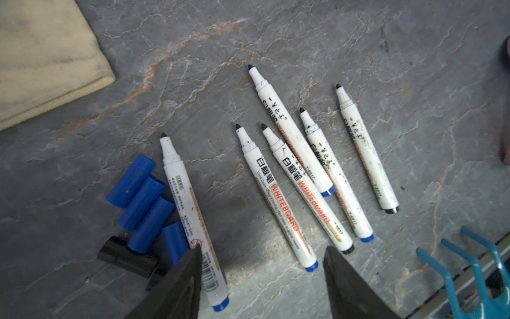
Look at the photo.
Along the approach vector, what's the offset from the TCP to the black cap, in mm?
19
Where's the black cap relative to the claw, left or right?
left
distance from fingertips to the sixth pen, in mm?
60
